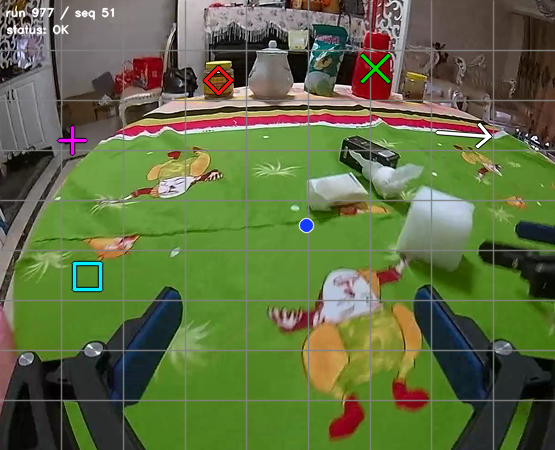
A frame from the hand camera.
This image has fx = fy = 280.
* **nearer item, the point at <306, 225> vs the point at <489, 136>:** The point at <306, 225>.
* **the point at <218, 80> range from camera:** 70 cm.
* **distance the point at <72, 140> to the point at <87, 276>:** 335 cm.
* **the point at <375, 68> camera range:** 77 cm.
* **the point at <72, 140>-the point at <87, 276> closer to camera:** The point at <87, 276>.
